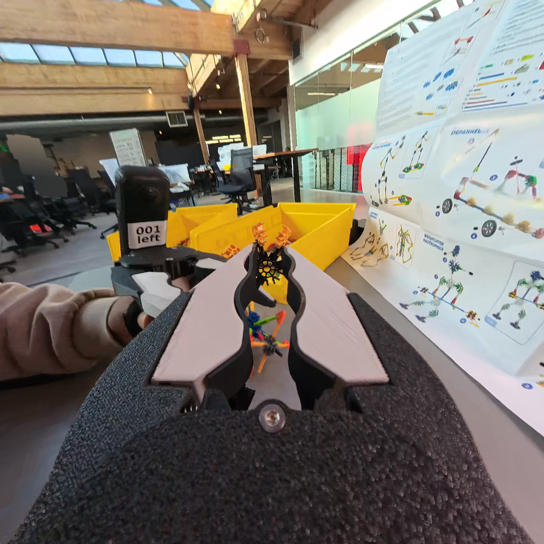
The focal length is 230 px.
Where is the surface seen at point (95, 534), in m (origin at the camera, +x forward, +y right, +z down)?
(0.037, -0.029, 0.043)

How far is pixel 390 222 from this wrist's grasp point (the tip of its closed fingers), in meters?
0.367

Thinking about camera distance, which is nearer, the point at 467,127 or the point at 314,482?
the point at 314,482

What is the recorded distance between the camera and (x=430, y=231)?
32.7 centimetres

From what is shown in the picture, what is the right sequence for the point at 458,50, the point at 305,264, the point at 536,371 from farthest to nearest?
the point at 458,50 > the point at 536,371 > the point at 305,264

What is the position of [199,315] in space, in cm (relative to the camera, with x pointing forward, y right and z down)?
(8.4, -2.7, 1.6)

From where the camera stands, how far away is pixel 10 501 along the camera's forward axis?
179 millimetres

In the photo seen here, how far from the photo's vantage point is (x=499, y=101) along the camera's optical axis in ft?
0.848

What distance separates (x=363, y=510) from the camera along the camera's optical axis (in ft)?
0.130

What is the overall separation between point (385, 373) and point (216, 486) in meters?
0.050

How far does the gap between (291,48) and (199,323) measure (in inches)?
264.06

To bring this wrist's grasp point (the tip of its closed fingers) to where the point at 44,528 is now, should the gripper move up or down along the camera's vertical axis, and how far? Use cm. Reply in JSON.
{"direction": "down", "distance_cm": 5.9}

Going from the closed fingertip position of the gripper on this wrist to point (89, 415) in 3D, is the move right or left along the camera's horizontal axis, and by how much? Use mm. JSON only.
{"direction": "left", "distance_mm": 44}

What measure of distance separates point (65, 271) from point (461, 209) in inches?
139.48

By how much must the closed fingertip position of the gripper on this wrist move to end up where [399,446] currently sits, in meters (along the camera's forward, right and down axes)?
(-0.105, 0.027, 0.051)

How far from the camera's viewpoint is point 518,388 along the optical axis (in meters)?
0.208

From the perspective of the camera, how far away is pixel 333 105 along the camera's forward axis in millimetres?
4766

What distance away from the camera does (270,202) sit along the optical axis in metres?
4.462

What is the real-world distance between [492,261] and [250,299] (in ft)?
0.965

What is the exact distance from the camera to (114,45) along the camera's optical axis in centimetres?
369.3

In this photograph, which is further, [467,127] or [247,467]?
[467,127]

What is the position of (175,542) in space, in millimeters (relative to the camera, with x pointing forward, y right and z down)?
(37, -15, 43)

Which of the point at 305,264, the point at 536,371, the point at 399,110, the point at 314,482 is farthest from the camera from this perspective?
the point at 399,110

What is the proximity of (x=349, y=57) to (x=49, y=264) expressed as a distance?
5.801 m

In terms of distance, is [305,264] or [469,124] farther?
[469,124]

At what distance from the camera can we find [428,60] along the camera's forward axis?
0.338 meters
